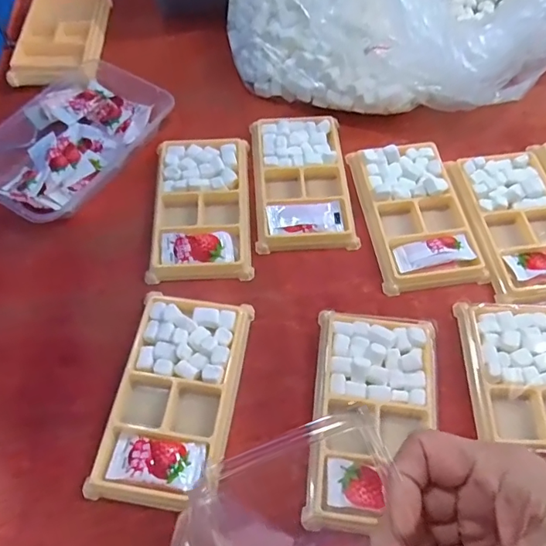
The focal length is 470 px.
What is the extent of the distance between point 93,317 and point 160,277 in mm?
56

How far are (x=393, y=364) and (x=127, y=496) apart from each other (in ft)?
0.609

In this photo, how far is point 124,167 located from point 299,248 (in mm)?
168

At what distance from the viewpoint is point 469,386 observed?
31.7 centimetres

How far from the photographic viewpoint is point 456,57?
1.318 feet

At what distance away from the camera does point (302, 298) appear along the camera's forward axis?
0.349m

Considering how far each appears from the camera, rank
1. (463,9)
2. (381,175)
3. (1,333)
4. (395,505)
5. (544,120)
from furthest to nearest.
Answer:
(463,9) > (544,120) > (381,175) > (1,333) > (395,505)

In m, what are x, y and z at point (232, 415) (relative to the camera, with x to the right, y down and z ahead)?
(-0.026, 0.092, 0.306)

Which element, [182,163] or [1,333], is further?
[182,163]

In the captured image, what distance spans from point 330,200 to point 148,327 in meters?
0.171

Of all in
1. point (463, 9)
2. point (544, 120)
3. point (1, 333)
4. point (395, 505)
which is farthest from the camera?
point (463, 9)

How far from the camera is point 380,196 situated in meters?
0.380

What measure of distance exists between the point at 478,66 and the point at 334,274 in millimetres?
230

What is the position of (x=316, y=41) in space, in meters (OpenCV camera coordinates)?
(0.039, -0.207, 0.424)

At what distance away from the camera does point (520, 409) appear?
307 millimetres

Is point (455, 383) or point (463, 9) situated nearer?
point (455, 383)

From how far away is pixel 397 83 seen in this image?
40.1 cm

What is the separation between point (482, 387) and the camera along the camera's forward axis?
1.017 ft

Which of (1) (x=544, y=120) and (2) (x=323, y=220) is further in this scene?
(1) (x=544, y=120)

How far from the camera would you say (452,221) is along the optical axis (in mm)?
379

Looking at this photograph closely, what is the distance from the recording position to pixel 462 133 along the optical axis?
431mm

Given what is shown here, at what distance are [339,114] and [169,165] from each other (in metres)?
0.165

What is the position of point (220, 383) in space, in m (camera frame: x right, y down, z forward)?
(-0.034, 0.072, 0.309)
